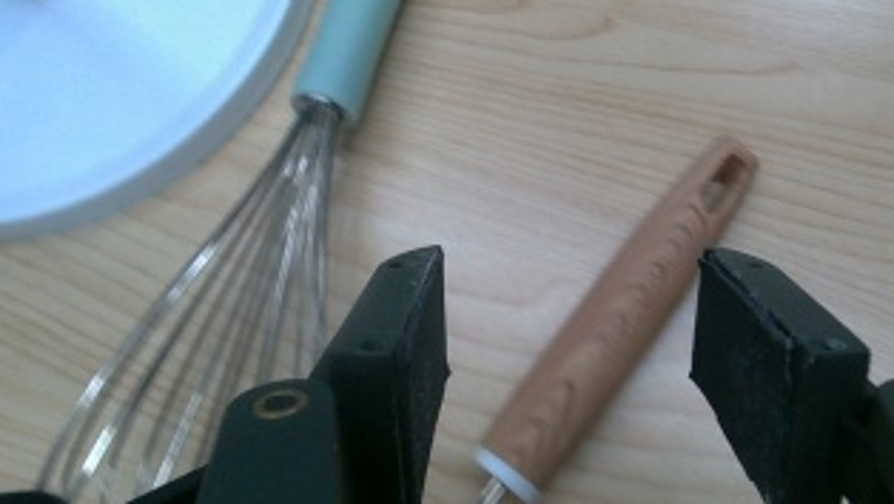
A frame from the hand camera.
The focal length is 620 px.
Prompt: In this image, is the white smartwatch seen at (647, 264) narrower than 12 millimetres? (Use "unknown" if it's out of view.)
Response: unknown

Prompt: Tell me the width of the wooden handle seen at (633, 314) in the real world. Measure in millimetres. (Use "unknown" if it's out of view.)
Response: 23

